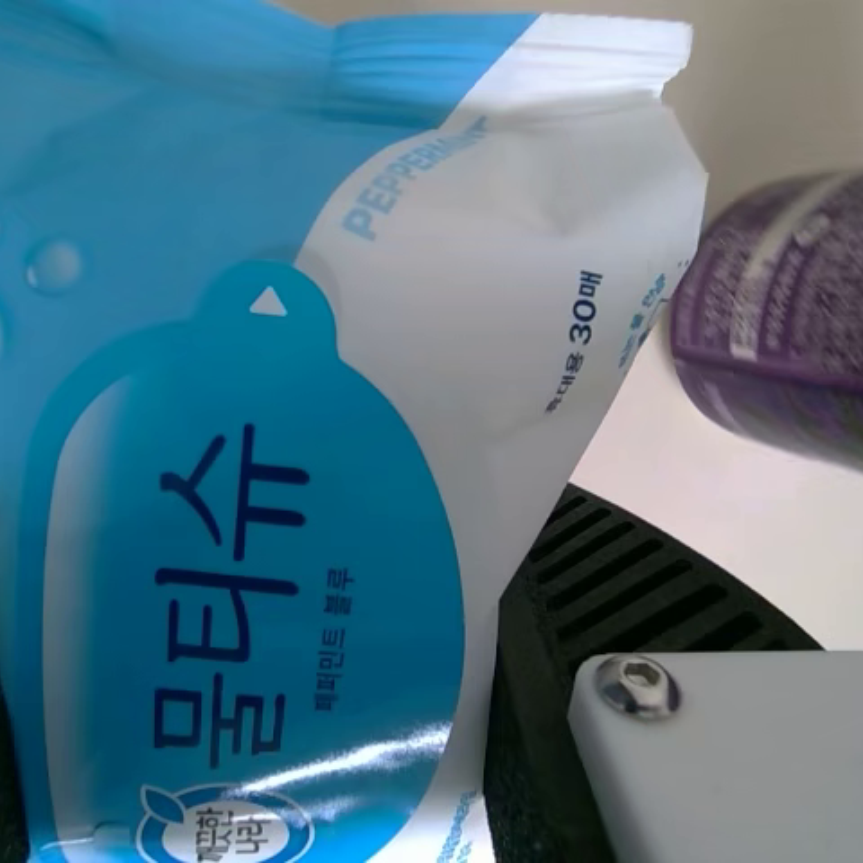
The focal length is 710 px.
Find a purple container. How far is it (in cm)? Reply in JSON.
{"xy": [808, 315], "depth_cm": 11.4}
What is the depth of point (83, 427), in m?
0.065
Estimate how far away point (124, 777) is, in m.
0.073
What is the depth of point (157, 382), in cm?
6.4
